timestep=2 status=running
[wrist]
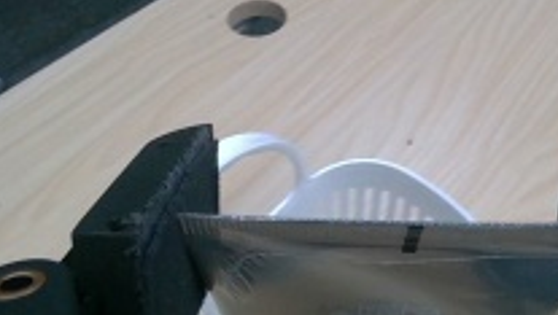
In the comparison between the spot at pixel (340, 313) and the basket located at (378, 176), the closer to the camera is the spot at pixel (340, 313).
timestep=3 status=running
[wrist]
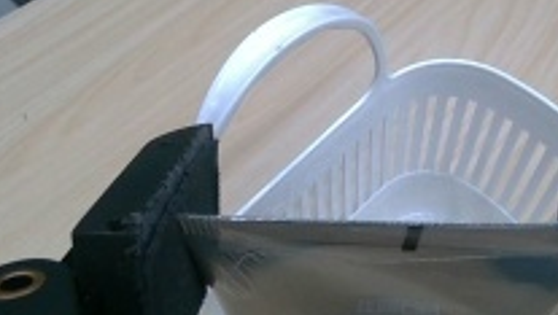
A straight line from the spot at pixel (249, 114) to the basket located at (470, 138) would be 0.14 m long.
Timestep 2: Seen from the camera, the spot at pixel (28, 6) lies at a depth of 1.62 m.
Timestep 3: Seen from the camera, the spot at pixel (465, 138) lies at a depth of 0.24 m.
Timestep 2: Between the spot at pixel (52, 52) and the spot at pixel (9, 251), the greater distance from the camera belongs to the spot at pixel (52, 52).
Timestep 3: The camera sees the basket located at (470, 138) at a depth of 0.24 m.
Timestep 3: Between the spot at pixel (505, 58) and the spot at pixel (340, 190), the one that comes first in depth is the spot at pixel (340, 190).
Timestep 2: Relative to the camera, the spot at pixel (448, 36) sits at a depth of 0.47 m.
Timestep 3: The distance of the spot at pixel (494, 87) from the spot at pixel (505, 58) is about 0.15 m.
